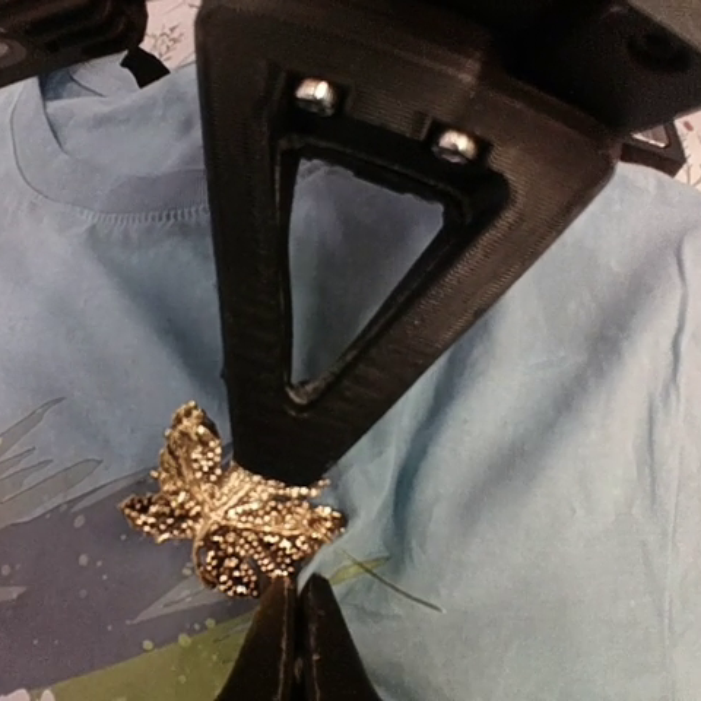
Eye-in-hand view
How far left or right should I steer the arm to line up with the light blue T-shirt near (555, 539)? In centimeters, please. Tell me briefly. Maybe 6.0cm right.
Tell me the sideways offset of the tiny pale-gold glittery brooch near (250, 525) relative to the end effector. In centimeters, please. Tell me briefly. About 0.9cm left, I think.
How far must I push the gripper forward so the fingertips line up with the tiny pale-gold glittery brooch near (250, 525)? In centimeters, please. Tell me briefly. 0.6cm forward.
